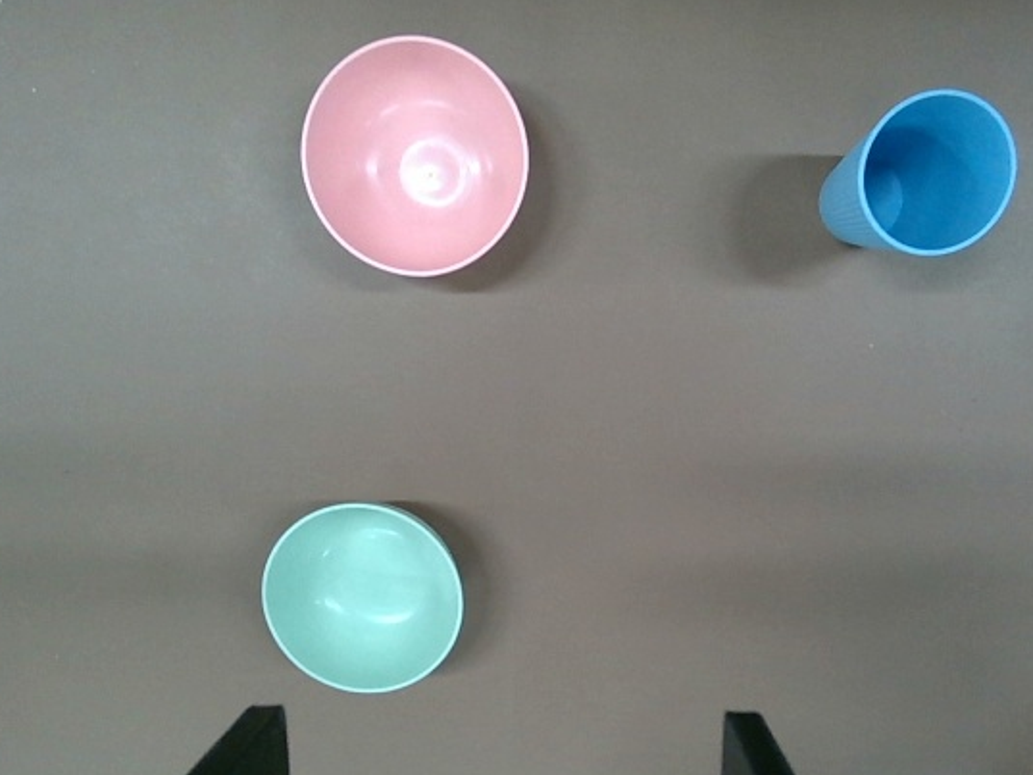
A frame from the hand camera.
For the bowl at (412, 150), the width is 135 mm.
